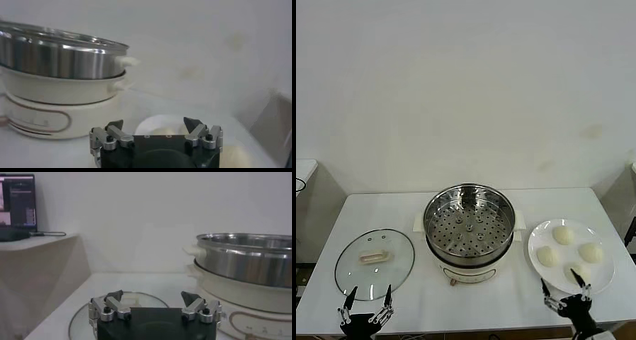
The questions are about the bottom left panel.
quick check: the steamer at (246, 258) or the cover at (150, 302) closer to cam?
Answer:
the steamer
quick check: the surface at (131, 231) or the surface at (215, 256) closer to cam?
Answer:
the surface at (215, 256)
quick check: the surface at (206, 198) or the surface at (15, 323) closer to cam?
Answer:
the surface at (206, 198)
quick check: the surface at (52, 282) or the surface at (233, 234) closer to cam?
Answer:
the surface at (233, 234)
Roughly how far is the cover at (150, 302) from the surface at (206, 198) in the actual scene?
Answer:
50.3 cm
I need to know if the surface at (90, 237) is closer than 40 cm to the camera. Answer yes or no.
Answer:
no
